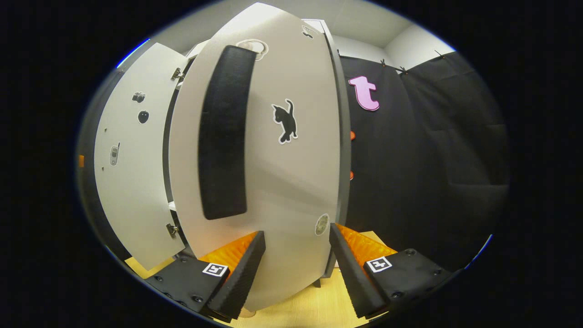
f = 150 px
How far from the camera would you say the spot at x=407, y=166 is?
approx. 71.8 cm

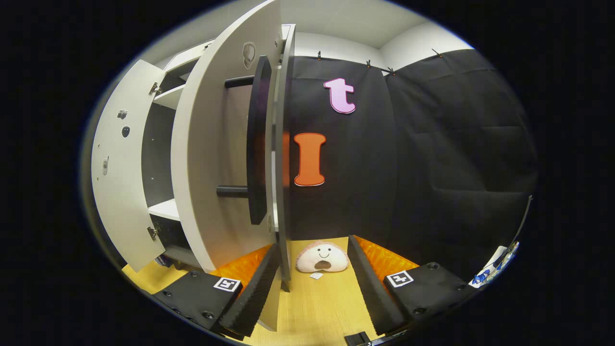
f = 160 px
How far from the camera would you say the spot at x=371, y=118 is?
approx. 84.5 cm

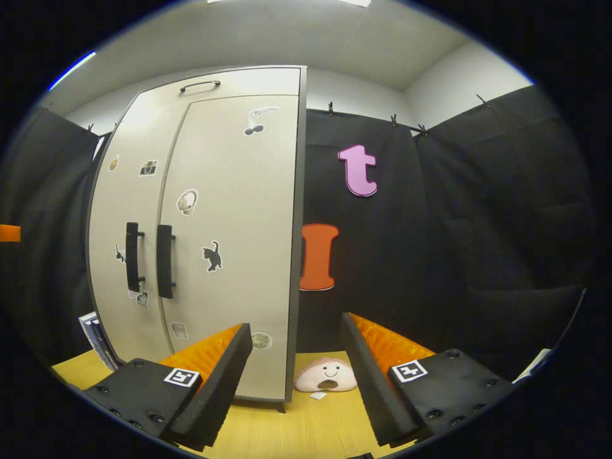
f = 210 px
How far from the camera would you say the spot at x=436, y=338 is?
approx. 74.5 cm

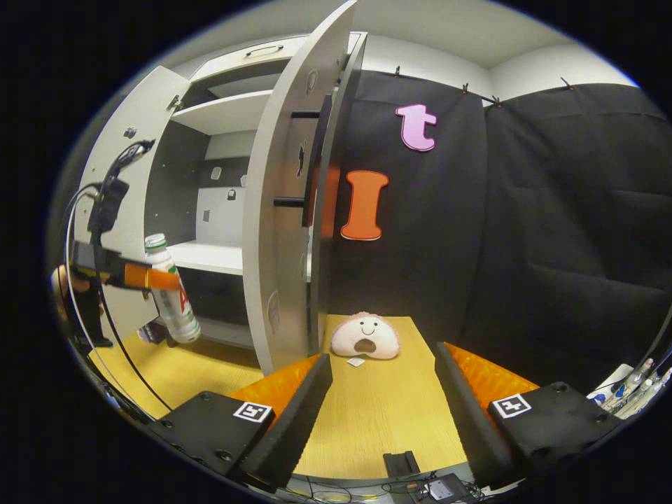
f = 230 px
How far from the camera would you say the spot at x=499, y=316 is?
approx. 76.6 cm

